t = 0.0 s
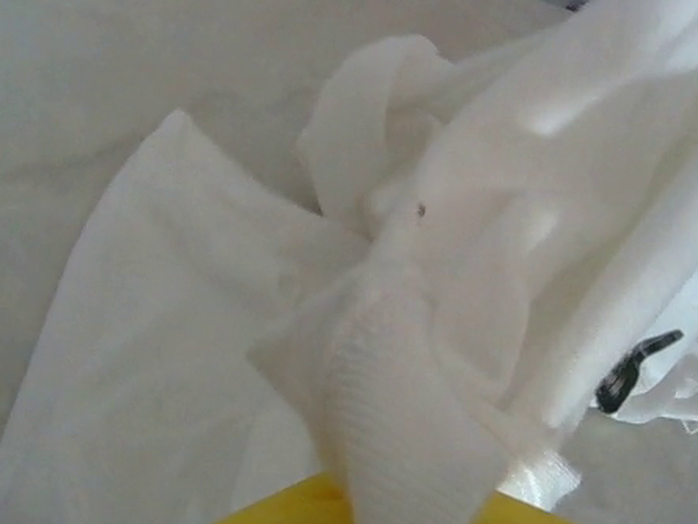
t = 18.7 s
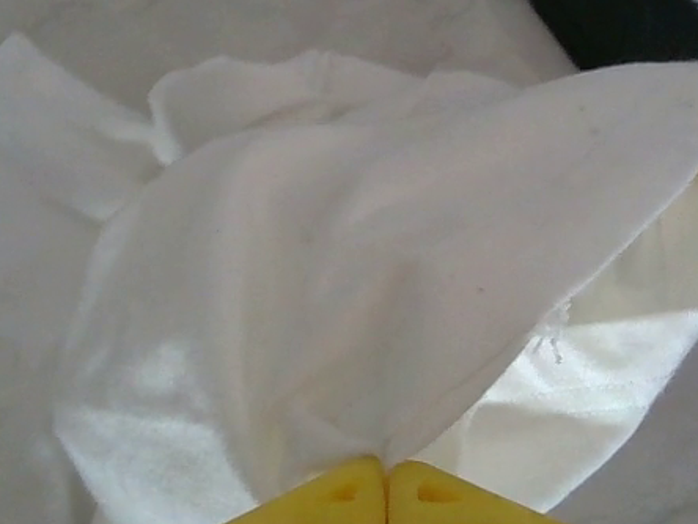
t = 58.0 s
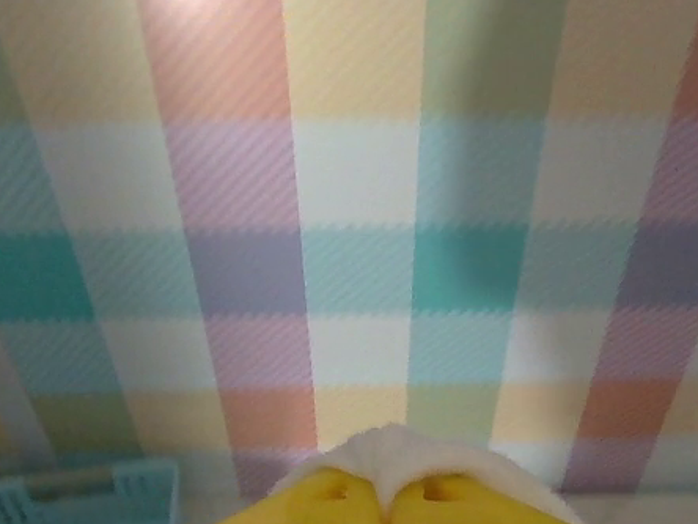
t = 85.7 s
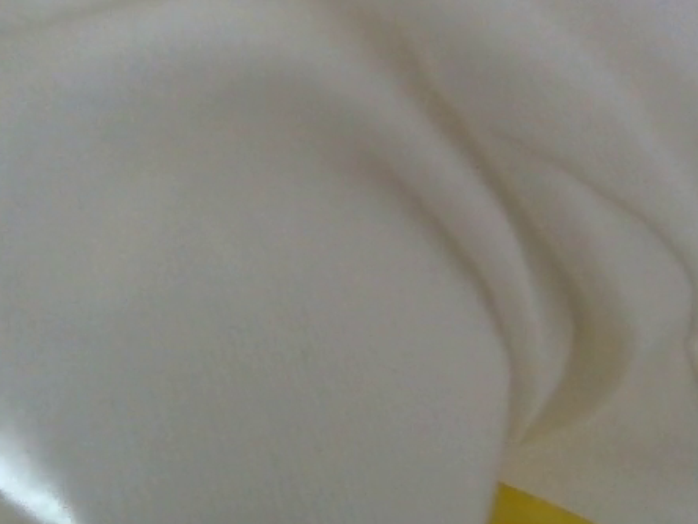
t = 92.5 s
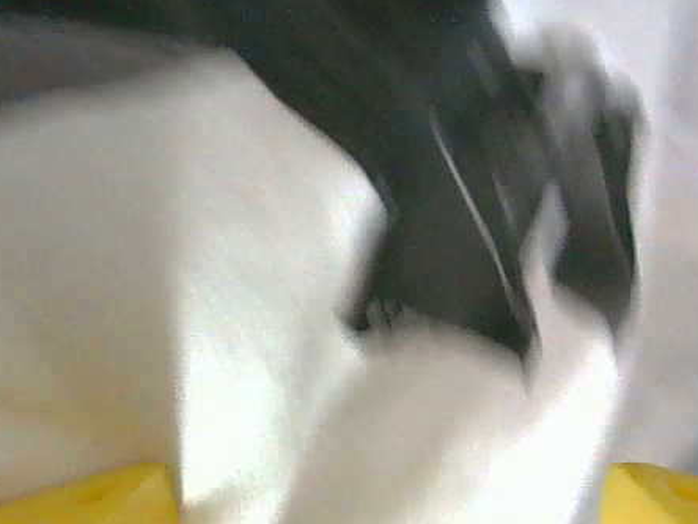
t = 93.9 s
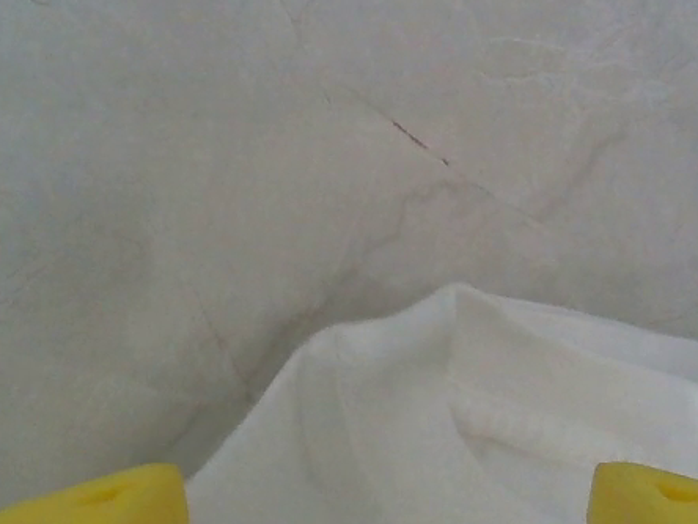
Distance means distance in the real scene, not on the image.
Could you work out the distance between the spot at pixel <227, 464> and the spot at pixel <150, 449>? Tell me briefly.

Roughly 1.5 cm in a straight line.

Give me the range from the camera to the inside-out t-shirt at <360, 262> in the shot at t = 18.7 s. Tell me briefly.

Depth: 12.4 cm.

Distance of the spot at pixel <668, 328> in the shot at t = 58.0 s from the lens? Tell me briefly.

53.1 cm, roughly.

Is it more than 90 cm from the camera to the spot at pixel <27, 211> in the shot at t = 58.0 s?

Nope.

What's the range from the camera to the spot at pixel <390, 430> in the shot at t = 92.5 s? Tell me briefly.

Looks like 12.8 cm.

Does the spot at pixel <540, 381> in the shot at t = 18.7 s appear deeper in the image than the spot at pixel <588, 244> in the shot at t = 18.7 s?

Yep.

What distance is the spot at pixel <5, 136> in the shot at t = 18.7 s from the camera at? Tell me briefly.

Looks like 28.9 cm.

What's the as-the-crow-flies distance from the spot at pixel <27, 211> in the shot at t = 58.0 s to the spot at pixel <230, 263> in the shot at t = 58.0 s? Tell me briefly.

Roughly 15.0 cm.

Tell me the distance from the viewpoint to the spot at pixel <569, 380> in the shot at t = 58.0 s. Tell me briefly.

The depth is 56.8 cm.

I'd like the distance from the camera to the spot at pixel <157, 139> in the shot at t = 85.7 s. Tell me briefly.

It's 11.4 cm away.

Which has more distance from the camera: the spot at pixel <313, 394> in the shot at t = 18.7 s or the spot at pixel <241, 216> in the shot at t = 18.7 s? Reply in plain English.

Farther: the spot at pixel <241, 216> in the shot at t = 18.7 s

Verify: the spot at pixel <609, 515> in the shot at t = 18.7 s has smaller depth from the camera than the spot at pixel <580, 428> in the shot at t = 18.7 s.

Nope.

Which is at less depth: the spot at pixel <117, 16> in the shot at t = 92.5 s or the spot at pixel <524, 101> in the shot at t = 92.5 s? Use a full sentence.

The spot at pixel <117, 16> in the shot at t = 92.5 s is in front.

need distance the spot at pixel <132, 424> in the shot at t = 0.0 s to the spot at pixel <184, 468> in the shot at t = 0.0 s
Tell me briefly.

2.7 cm or so.

